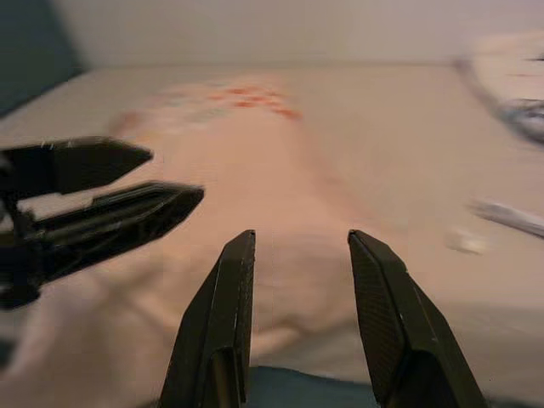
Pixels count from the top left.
<question>How far from the camera would you say the surface at (152, 192) is? Roughly is fine. Say it as you would aloud.</question>
<answer>eighteen centimetres</answer>
<question>what depth is the surface at (37, 283) at
Roughly is fine. Say it as you would aloud.</question>
<answer>fourteen centimetres</answer>
<question>How far does the surface at (245, 269) lie from the point of view of this shot? Roughly is fine. Say it as you would aloud.</question>
<answer>nine centimetres</answer>
<question>With the surface at (62, 357) as zero, what's the depth of the surface at (398, 191)? Roughly is fine. Say it as you would aloud.</question>
<answer>twenty-eight centimetres</answer>
<question>What distance is the surface at (49, 345) from the camera at? Roughly is fine. Say it as you would aloud.</question>
<answer>thirty centimetres</answer>
